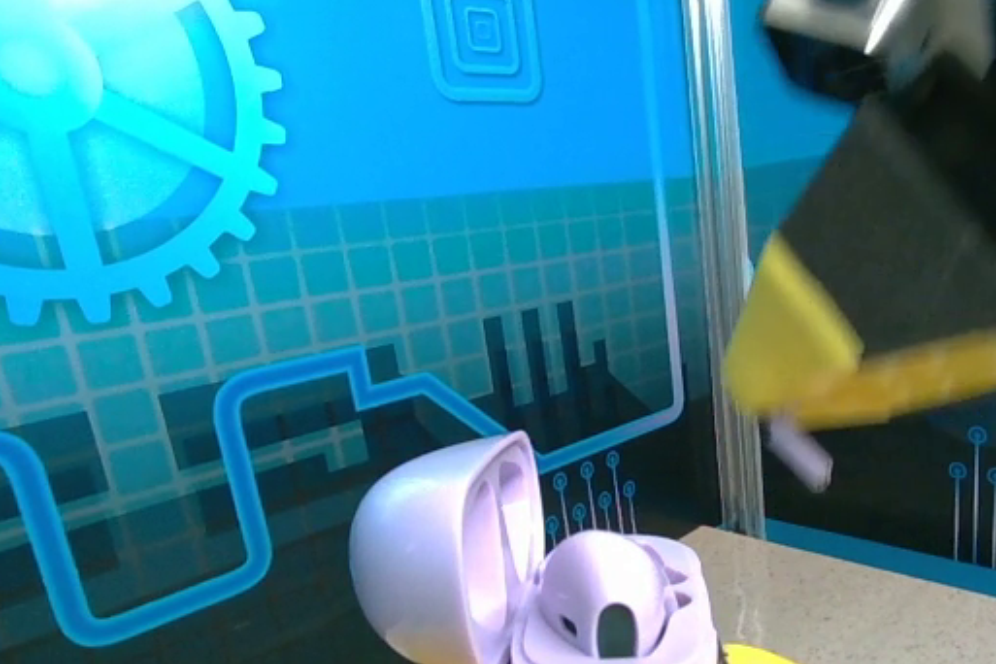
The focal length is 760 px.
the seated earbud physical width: 13 millimeters
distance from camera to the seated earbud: 73 millimeters
